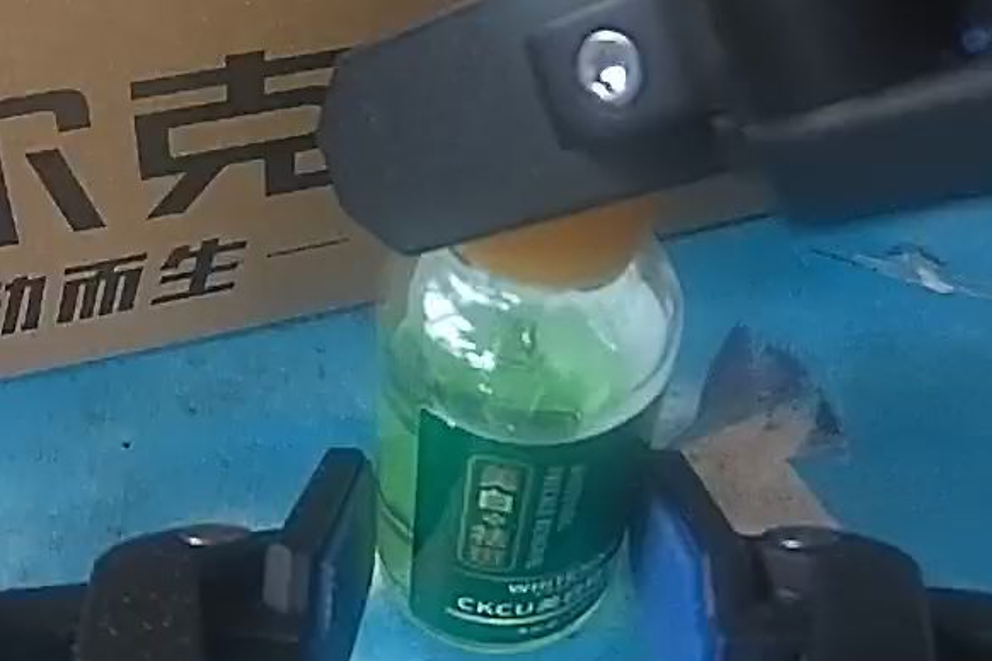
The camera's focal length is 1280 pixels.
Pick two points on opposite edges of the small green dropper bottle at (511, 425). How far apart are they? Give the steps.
Physical size ≈ 2.8 cm
Edges: (380, 422), (651, 430)
Size in the image = sqrt((651 - 380)^2 + (430 - 422)^2) = 271 px
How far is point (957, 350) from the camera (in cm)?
21.7
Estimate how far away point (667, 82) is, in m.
0.088
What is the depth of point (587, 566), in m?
0.136
